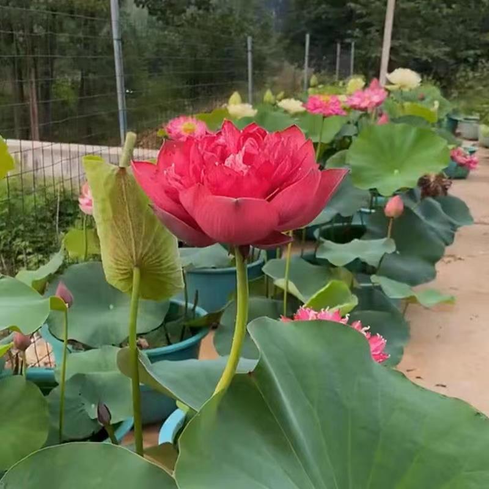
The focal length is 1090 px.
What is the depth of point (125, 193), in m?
1.116
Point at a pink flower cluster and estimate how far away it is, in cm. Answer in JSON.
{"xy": [337, 318], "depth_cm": 130.1}
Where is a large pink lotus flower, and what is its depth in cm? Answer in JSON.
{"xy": [237, 186], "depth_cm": 94.4}
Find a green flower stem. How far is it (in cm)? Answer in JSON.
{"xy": [134, 360], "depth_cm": 111.2}
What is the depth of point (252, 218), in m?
0.937
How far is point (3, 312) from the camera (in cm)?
124.2
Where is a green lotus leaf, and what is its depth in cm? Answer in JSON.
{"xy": [132, 233], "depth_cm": 113.7}
